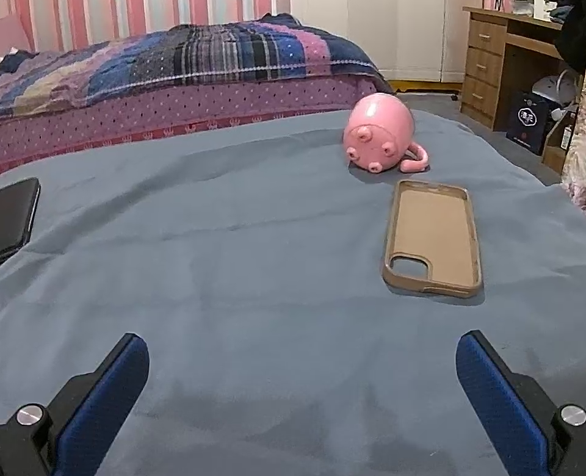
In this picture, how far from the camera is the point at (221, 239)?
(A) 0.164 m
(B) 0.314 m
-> (B)
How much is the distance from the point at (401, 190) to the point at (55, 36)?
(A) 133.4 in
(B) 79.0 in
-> (A)
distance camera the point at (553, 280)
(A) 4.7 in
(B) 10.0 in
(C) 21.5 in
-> (B)
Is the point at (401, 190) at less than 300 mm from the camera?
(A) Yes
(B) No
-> (B)
